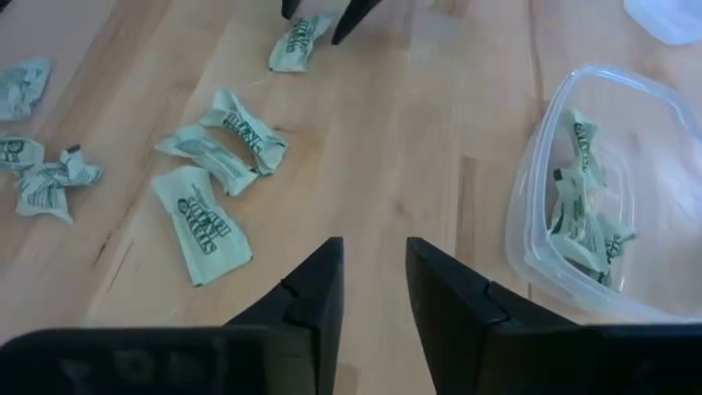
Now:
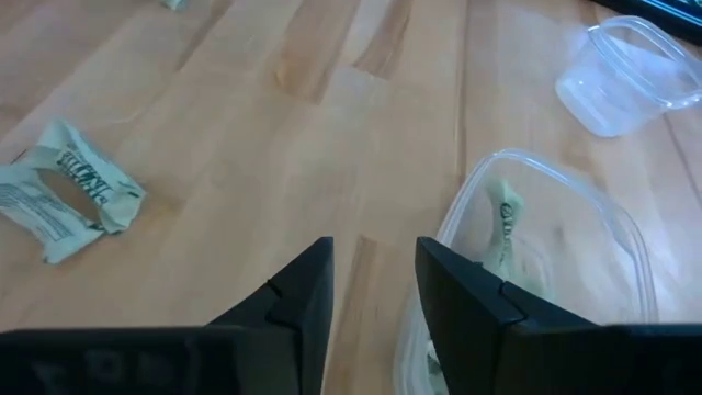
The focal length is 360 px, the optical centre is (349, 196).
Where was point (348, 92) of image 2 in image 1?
[428, 33]
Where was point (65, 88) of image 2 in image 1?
[206, 62]
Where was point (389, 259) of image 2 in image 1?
[489, 172]
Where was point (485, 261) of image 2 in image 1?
[572, 167]
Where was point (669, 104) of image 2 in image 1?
out of view
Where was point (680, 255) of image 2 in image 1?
out of view
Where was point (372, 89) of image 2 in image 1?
[448, 27]
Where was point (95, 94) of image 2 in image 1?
[230, 64]
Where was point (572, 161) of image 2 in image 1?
[644, 71]
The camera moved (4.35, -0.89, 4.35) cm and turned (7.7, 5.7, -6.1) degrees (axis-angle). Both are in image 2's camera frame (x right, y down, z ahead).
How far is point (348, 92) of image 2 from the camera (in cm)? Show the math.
In image 1: (428, 33)
Lens distortion: small
With the camera's turn undone = (428, 33) rotated by (-7.7, -5.7, 6.1) degrees = (402, 97)
Parallax in x = 402 - 348 = 54 px
Pixels from centre = 402 - 349 = 53 px
Depth = (focal length * move right - pixels from centre * move ahead) / parallax = (360 * 4.35 - 53 * 4.35) / 54 = (1566 - 230.55) / 54 = 1335.45 / 54 = 24.7 cm
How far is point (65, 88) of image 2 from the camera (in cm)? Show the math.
In image 1: (206, 62)
Lens distortion: small
With the camera's turn undone = (206, 62) rotated by (-7.7, -5.7, 6.1) degrees = (183, 94)
Parallax in x = 183 - 65 = 118 px
Pixels from centre = 183 - 349 = -166 px
Depth = (focal length * move right - pixels from centre * move ahead) / parallax = (360 * 4.35 - (-166) * 4.35) / 118 = (1566 - (-722.1)) / 118 = 2288.1 / 118 = 19.4 cm
